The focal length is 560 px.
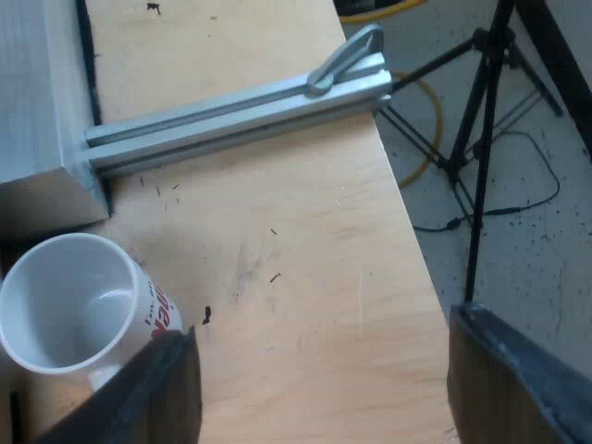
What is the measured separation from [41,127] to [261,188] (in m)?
0.16

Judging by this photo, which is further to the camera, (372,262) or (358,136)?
(358,136)

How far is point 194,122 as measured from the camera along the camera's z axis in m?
0.44

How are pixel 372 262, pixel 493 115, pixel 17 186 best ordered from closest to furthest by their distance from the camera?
1. pixel 17 186
2. pixel 372 262
3. pixel 493 115

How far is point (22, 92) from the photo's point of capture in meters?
0.39

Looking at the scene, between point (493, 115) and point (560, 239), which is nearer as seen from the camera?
point (493, 115)

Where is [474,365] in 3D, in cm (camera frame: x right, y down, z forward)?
(3.1, 2.4, 10.3)

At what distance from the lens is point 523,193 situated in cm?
134.0

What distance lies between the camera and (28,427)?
38.5 cm

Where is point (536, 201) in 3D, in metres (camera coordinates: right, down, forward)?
(0.542, -0.072, 1.331)

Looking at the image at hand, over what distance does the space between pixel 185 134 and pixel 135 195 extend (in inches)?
2.59

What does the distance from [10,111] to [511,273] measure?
111.1 cm

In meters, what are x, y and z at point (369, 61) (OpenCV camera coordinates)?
(0.052, -0.137, 0.454)

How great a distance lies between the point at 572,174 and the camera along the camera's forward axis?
1.35 meters

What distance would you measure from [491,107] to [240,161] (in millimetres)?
705

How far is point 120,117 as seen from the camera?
481mm

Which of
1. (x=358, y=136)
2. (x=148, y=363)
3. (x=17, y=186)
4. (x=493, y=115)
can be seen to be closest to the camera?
(x=148, y=363)

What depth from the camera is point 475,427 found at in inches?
4.09

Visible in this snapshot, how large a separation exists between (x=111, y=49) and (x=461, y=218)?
97.2 cm

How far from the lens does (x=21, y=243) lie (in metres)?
0.43

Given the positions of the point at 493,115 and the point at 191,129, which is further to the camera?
the point at 493,115

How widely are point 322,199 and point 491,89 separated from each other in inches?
26.58

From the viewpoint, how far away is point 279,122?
457mm
